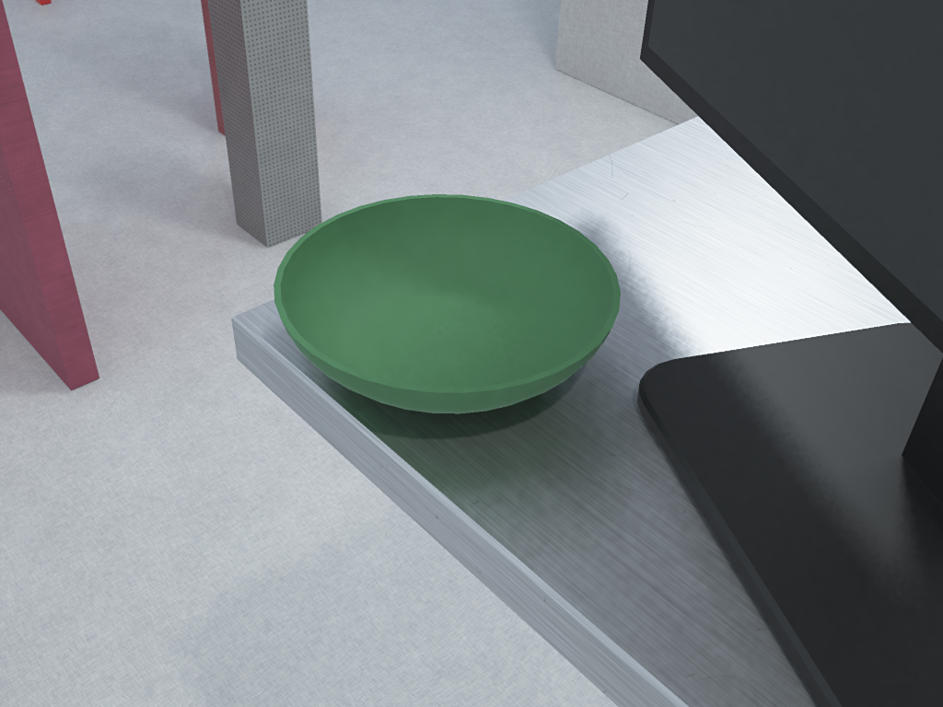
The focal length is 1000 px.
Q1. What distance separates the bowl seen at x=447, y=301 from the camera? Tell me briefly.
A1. Around 49.7 centimetres.

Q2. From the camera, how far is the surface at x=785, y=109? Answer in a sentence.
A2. The surface at x=785, y=109 sits about 43.9 centimetres away.

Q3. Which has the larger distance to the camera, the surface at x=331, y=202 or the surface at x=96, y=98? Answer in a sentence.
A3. The surface at x=96, y=98 is farther.

